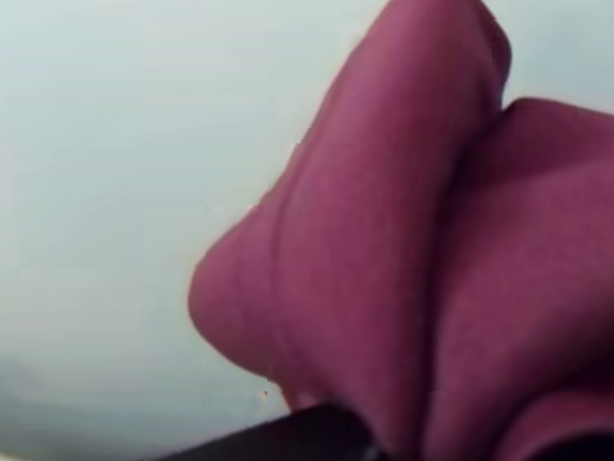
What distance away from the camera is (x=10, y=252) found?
0.589 meters

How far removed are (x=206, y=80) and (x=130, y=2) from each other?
0.064 m

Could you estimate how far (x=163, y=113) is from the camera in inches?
15.88

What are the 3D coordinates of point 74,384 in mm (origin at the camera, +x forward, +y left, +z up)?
(742, 281, -179)

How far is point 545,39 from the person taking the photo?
28.8cm

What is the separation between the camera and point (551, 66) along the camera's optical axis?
0.975 feet

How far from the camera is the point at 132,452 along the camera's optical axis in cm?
82.4

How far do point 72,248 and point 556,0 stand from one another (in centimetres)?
43.1

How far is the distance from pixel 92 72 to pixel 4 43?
0.253 ft

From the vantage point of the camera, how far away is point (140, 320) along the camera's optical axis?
0.583m

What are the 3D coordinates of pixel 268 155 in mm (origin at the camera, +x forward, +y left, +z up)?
(400, 24, 44)

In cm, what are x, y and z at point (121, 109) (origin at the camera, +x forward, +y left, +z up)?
(41.5, 12.2, 7.6)

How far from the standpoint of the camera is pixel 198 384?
0.629 metres

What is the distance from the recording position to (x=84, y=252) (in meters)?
0.541

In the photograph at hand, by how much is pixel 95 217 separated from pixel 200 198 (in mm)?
110

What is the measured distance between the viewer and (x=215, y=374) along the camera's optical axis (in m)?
0.601
